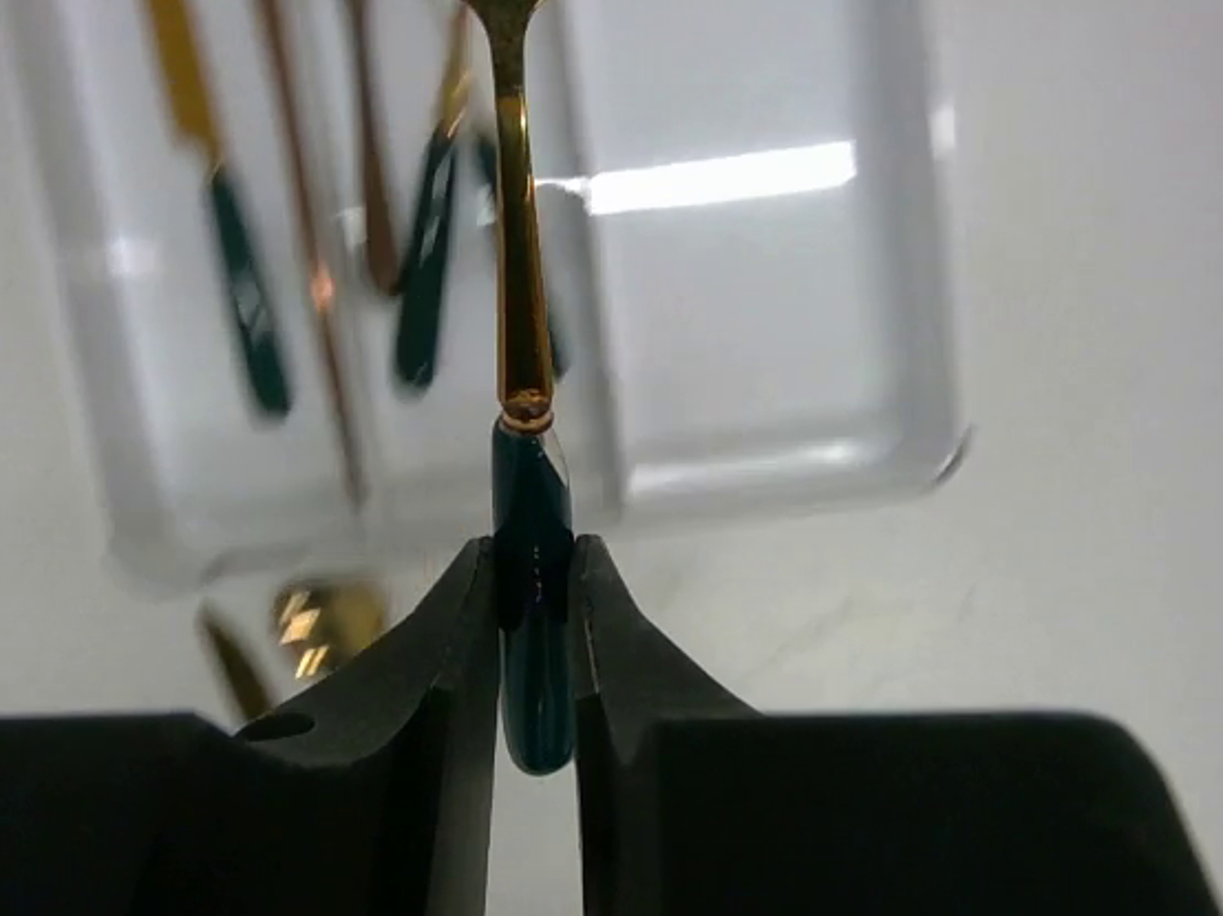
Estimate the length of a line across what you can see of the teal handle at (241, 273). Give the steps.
Real span ≈ 8.3 cm
Edge pixels: (216, 170), (278, 418)
Span in pixels = √((278 - 216)² + (418 - 170)²) = 256 px
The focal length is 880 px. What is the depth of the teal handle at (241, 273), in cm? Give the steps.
Depth = focal length · real span / span in pixels = 880 · 8.3 / 256 = 28.5 cm
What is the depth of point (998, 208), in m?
0.290
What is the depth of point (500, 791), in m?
0.323
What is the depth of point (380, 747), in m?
0.064
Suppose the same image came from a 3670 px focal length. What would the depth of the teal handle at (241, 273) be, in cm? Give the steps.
Depth = focal length · real span / span in pixels = 3670 · 8.3 / 256 = 119.0 cm
